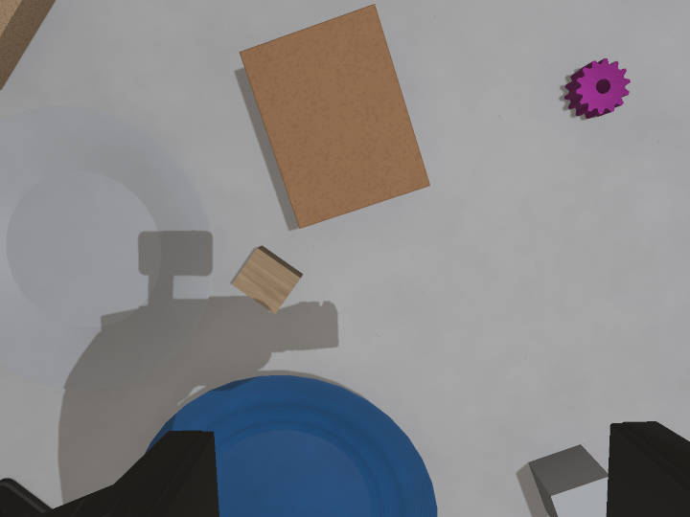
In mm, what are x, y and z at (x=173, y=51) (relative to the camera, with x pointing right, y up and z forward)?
(-125, 151, 342)

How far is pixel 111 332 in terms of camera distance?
0.361m

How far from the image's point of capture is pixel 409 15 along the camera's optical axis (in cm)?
33.5

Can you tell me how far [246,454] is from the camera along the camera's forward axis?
374mm

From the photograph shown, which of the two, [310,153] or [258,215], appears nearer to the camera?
[310,153]

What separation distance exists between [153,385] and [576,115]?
0.381 m

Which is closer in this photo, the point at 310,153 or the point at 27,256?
the point at 310,153

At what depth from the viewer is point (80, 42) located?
1.124 feet

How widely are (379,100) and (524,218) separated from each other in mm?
141

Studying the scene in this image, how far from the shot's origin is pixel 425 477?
0.357 m

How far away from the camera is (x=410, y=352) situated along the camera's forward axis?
1.197 ft

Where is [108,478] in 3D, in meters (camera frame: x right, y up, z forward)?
(-0.193, -0.180, 0.383)

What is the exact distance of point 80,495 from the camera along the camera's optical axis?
385 millimetres

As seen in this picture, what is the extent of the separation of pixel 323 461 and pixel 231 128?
0.879 feet

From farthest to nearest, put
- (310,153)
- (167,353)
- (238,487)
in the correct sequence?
(238,487)
(167,353)
(310,153)

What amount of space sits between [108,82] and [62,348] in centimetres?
20.3

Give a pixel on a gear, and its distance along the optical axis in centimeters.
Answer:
(605, 85), 32.6 centimeters

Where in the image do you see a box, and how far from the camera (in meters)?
(335, 117), 0.306 meters

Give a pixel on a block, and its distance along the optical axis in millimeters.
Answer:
[267,279], 341 millimeters

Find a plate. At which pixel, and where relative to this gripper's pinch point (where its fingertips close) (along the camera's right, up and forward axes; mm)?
(307, 451), offset (-43, -112, 283)

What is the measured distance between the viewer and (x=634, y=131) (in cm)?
34.1
